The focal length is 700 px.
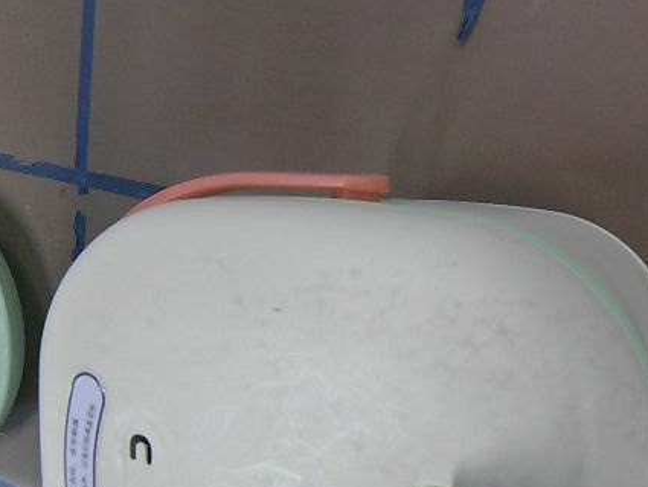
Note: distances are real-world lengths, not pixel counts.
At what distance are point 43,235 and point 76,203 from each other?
0.04 m

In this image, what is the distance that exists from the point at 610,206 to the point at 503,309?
0.18 meters

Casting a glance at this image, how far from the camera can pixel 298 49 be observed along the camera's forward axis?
0.38 metres

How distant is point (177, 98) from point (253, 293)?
270mm

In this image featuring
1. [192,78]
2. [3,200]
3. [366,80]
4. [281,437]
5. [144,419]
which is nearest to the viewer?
[281,437]

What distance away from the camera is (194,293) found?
0.19 meters

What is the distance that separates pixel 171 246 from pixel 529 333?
0.10m

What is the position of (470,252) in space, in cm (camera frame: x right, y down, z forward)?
(3.4, 0.2, 16.0)

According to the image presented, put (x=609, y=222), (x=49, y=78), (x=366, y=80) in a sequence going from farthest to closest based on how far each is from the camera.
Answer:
(x=49, y=78) → (x=366, y=80) → (x=609, y=222)

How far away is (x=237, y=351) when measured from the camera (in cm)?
18.0

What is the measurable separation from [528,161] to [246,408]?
19.9cm

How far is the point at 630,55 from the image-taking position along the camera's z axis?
29.5 centimetres

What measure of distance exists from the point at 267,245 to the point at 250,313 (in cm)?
1.8

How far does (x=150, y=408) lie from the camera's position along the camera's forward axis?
195mm

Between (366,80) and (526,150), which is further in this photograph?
(366,80)

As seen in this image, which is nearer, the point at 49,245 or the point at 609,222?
the point at 609,222

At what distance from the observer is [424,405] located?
156mm

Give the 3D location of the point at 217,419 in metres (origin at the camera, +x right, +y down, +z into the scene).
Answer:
(-0.028, 0.045, 0.184)

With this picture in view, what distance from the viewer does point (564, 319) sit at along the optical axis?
150 mm

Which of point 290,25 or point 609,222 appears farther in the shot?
point 290,25

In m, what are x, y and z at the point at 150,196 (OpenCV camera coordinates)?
(-0.104, -0.028, 0.439)

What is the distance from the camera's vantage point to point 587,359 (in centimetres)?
14.8

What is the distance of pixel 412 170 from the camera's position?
351mm
